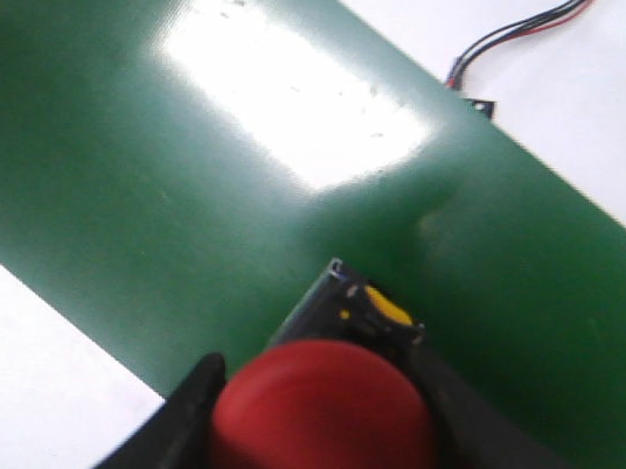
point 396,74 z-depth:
20 centimeters
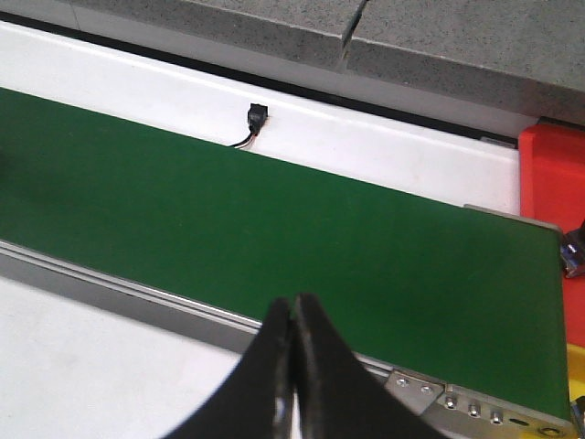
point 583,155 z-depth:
49 centimeters
